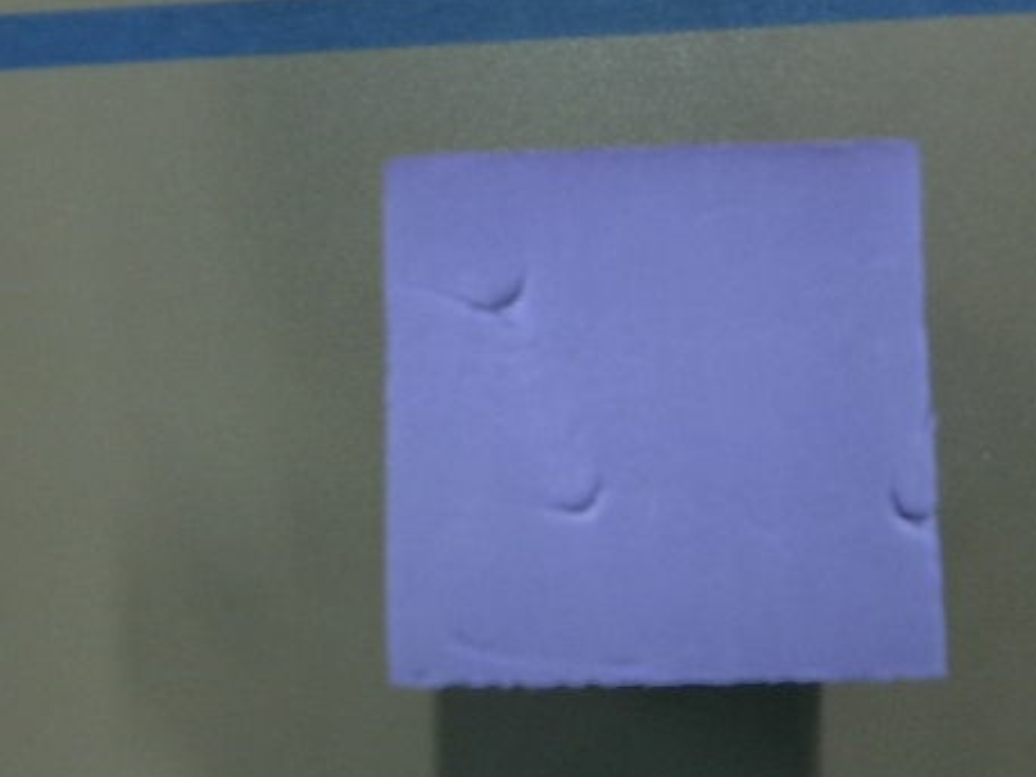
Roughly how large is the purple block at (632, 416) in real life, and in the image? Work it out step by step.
Real size ≈ 6.1 cm
Edges: (389, 423), (931, 408)
Apparent size = √((931 - 389)² + (423 - 408)²) = 542 px
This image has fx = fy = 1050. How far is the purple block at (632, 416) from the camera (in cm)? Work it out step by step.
Distance = focal length × real size / apparent size = 1050 × 6.1 / 542 = 11.8 cm
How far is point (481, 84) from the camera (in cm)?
18.2
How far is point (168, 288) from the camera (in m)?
0.183
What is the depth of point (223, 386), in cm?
18.1
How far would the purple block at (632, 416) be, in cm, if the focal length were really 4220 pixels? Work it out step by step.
Distance = focal length × real size / apparent size = 4220 × 6.1 / 542 = 47.5 cm
